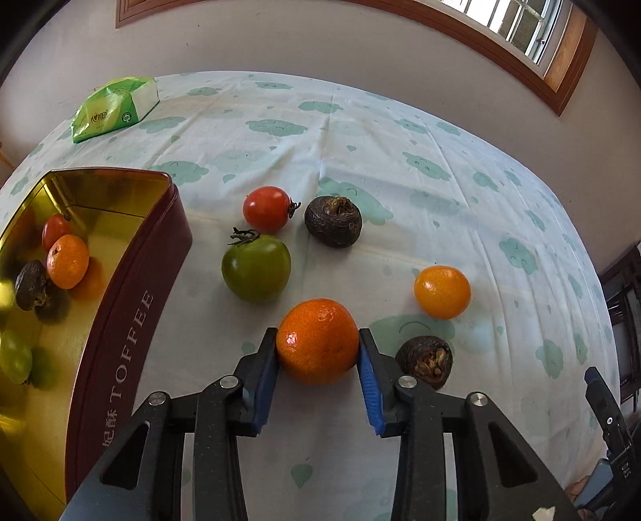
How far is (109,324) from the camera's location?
0.241 ft

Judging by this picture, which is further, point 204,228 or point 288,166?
point 288,166

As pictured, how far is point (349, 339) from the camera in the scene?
0.328 feet

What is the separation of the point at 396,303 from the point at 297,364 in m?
0.09

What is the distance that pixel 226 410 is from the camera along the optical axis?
0.06m

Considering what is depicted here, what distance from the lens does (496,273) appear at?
0.19 meters

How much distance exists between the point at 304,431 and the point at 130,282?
10.9 centimetres

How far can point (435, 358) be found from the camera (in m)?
0.12

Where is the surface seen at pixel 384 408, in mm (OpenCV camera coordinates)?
(20, 42, 66)

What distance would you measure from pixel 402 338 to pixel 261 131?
0.24m

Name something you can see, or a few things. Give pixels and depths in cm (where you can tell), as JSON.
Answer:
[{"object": "green tomato", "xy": [256, 267], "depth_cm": 11.8}, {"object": "dark red toffee tin", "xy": [132, 280], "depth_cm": 8.8}, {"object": "yellow-orange citrus", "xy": [442, 292], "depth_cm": 13.4}, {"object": "orange mandarin", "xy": [317, 342], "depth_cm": 9.4}, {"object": "red tomato", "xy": [266, 208], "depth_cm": 14.8}, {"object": "green tissue pack", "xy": [113, 108]}]

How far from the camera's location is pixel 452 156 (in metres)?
0.30

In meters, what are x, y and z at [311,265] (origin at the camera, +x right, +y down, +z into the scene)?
(-0.005, -0.004, 0.157)

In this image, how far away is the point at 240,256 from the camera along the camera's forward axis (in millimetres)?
118

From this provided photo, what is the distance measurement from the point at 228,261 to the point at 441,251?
0.534 ft

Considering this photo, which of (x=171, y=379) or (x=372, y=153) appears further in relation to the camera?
(x=372, y=153)

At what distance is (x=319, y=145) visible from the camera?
0.769 ft

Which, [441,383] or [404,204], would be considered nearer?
[441,383]
